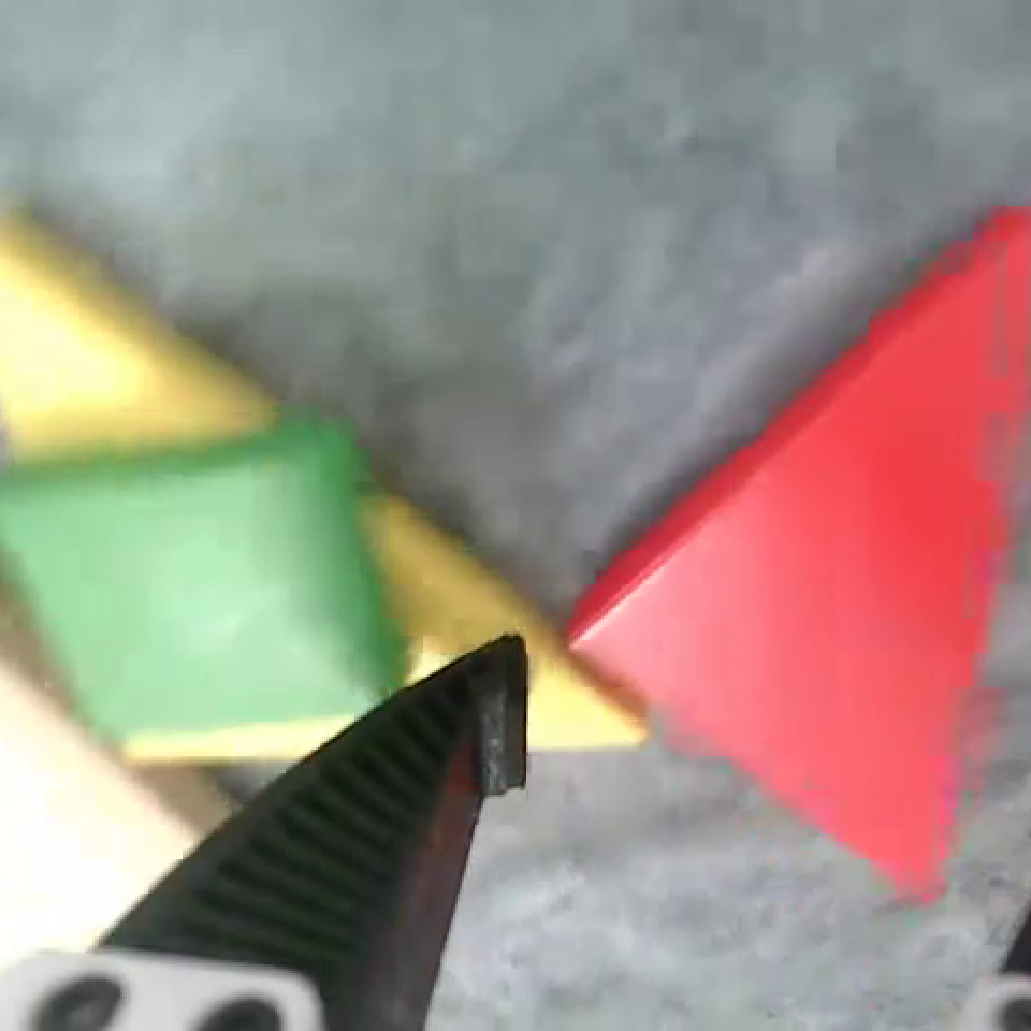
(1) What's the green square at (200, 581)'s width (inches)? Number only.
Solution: 1.5
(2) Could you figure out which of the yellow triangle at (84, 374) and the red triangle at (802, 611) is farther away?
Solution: red triangle
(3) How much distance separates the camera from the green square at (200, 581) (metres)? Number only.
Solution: 0.103
